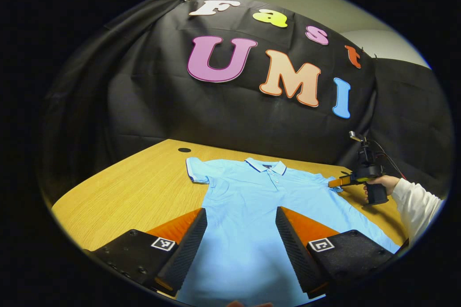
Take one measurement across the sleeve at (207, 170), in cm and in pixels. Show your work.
Actual size ≈ 10.2 cm
Edge pixels: (186, 169), (222, 172)
Size in the image = √((222 − 186)² + (172 − 169)²) = 36 px
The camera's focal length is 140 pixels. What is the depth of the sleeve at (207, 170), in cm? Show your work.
Distance from the camera = focal length × actual size ÷ size in the image = 140 × 10.2 ÷ 36 = 39.7 cm
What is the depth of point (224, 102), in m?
0.594
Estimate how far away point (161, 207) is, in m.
0.204
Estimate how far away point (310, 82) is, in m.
0.581
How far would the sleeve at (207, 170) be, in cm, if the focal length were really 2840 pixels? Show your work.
Distance from the camera = focal length × actual size ÷ size in the image = 2840 × 10.2 ÷ 36 = 804.7 cm
